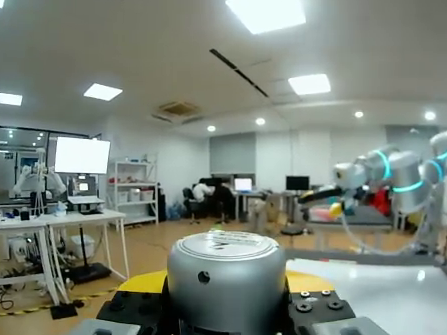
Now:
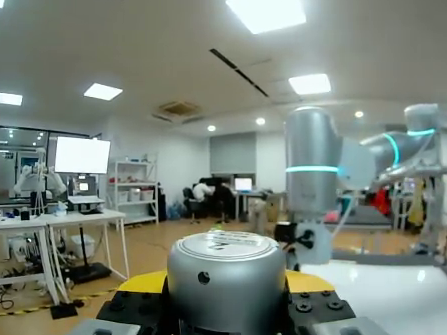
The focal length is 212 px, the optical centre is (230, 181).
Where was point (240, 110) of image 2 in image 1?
[240, 110]
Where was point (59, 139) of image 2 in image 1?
[59, 139]
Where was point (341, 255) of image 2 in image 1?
[341, 255]
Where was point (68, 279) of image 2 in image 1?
[68, 279]
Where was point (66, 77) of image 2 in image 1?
[66, 77]
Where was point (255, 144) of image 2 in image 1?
[255, 144]
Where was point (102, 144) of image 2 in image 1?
[102, 144]
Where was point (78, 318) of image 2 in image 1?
[78, 318]
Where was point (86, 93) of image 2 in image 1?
[86, 93]
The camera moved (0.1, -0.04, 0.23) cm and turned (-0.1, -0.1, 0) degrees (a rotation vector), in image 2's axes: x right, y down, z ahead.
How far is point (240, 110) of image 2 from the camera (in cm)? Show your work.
Same point in image 1: (240, 110)
Lens distortion: small
With the camera's turn undone = (240, 110) rotated by (0.1, 0.1, 0) degrees = (240, 110)
Disparity in x = 240 - 240 = 0 px, too small to triangulate
Depth by eye ≈ 440.0 cm
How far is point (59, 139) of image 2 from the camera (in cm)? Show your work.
Same point in image 1: (59, 139)
Lens distortion: too large to triangulate
Depth by eye ≈ 154.7 cm
